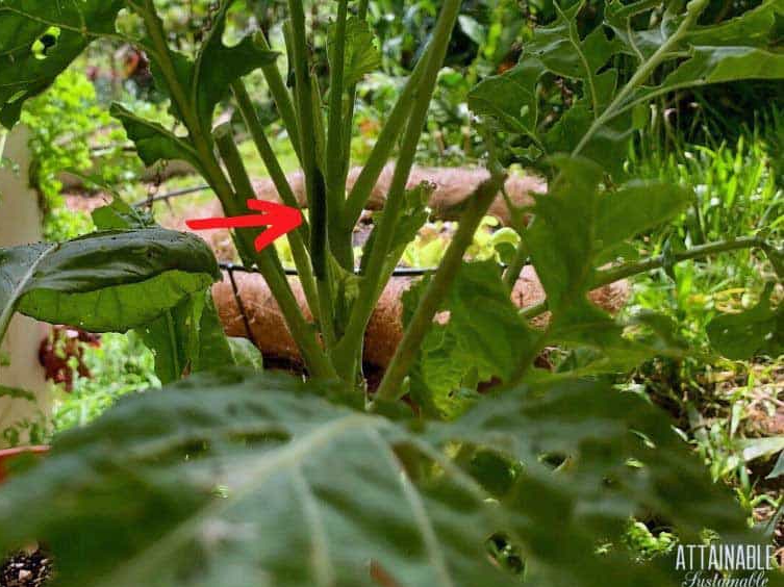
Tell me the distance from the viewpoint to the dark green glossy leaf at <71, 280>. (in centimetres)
62.4 cm
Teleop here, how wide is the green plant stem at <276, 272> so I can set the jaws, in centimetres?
1.0 cm
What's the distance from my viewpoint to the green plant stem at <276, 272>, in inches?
26.3 in
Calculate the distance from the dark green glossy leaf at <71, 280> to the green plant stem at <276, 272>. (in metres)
0.113 m
